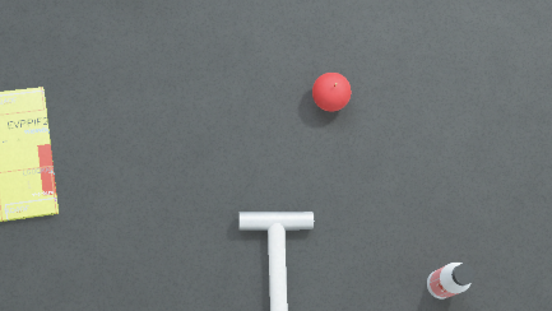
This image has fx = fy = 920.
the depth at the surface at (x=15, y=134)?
4.4 ft from the camera.
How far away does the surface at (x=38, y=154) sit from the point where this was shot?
I'd estimate 4.4 ft.
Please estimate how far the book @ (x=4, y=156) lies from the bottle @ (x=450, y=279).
~2.2 ft
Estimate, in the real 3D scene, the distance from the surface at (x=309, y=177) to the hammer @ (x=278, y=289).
0.6 ft
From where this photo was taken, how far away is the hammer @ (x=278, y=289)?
4.3 ft.
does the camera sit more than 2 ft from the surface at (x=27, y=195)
Yep
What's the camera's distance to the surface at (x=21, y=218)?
4.4 ft, roughly.
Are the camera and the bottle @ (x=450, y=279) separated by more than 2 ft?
Yep
